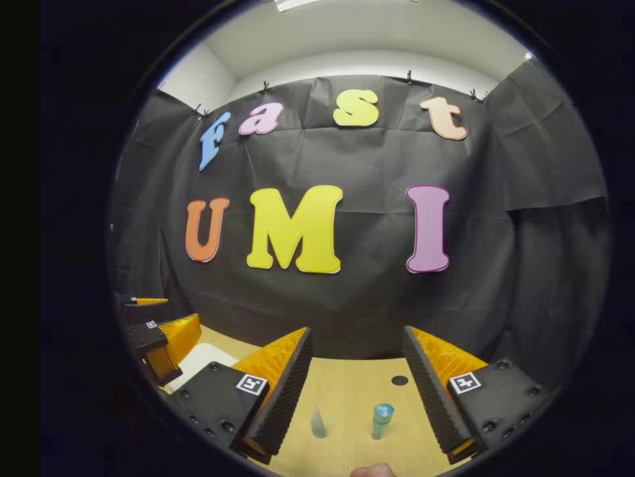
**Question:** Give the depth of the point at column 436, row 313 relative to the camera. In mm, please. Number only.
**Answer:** 649

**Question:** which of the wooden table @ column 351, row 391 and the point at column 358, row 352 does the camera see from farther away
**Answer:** point at column 358, row 352

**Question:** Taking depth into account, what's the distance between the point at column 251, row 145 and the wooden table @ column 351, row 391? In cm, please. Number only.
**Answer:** 112.1

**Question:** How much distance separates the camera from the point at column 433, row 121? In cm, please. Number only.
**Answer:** 70.2

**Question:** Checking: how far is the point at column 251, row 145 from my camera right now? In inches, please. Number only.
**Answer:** 33.7

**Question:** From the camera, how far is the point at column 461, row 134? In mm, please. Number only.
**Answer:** 676

